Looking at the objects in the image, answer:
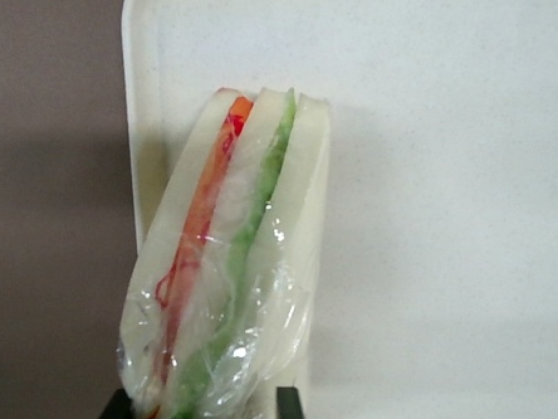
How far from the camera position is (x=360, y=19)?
0.193 m

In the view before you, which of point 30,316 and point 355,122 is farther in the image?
point 30,316

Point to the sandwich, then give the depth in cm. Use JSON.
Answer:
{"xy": [225, 306], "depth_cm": 13.1}

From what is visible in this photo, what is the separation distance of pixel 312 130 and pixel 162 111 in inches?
2.96

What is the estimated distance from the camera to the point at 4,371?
23.1cm

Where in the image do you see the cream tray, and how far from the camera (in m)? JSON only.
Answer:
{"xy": [470, 180], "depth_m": 0.205}

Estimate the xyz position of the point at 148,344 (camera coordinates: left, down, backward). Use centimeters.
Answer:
(3.6, 3.8, -13.3)

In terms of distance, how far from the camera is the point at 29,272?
0.720ft

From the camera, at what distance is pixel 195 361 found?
0.128 metres

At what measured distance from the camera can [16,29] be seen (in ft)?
0.648

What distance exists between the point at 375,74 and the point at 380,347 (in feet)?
0.392

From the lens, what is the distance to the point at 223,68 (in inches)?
7.77

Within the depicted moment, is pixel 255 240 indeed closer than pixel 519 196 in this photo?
Yes

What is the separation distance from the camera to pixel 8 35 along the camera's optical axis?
19.8cm

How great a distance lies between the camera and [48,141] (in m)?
0.207

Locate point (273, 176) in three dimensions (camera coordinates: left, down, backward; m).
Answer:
(0.002, -0.009, -0.145)

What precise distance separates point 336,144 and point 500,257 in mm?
87

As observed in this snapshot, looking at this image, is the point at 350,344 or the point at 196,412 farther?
the point at 350,344

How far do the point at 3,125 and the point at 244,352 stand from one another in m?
0.151
